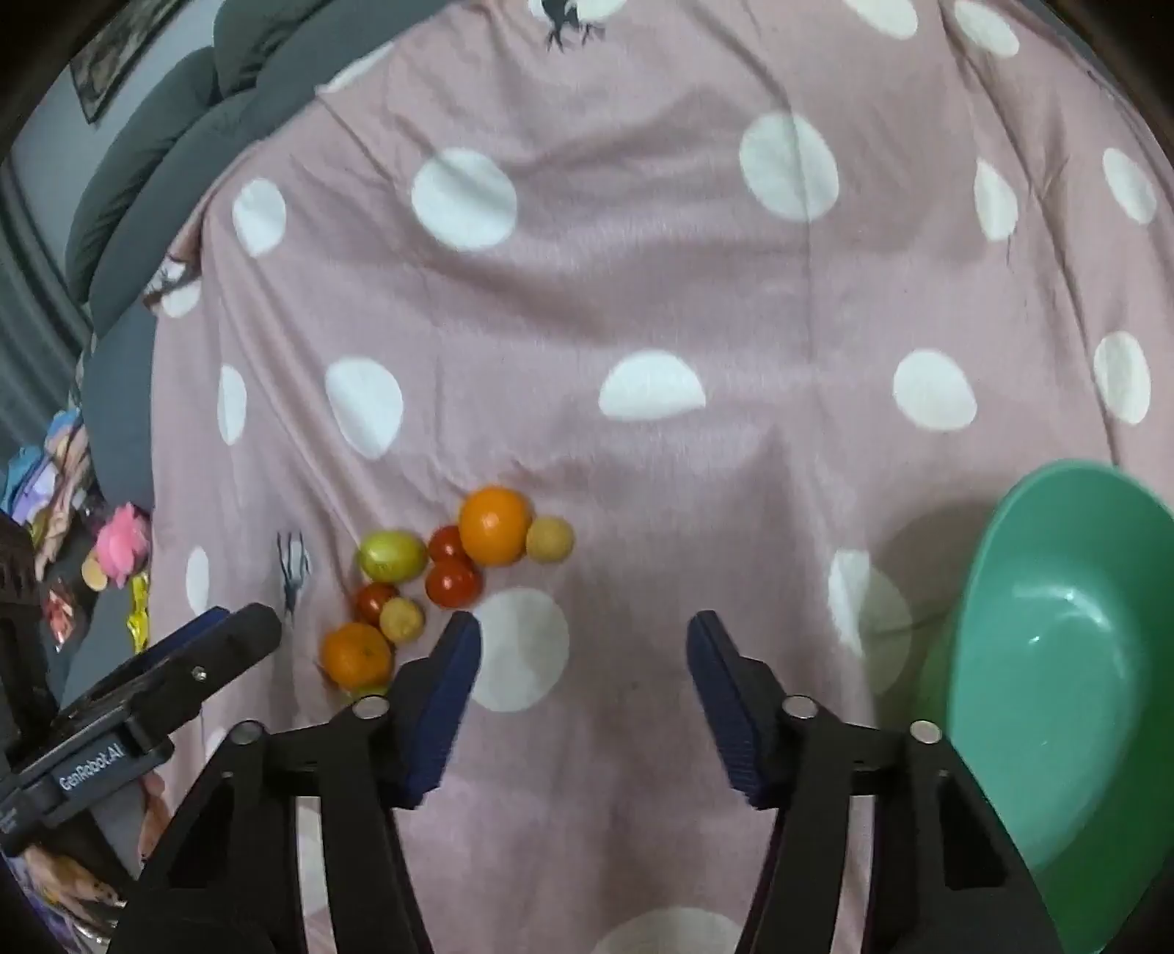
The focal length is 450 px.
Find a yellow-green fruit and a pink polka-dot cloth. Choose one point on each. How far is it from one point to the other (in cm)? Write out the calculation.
Yellow-green fruit: at (548, 538), depth ~ 24.3 cm
Pink polka-dot cloth: at (760, 286), depth ~ 24.7 cm
Offset in the image plane ~ 20.2 cm
Depth offset = 24.7 - 24.3 = 0.4 cm
Distance = sqrt(offset in the image plane**2 + depth offset**2) = sqrt(20.2**2 + 0.4**2) = 20.2 cm
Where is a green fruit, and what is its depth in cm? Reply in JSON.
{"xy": [389, 555], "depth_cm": 25.7}
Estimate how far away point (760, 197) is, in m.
0.209
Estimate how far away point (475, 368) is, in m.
0.286
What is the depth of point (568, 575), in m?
0.247
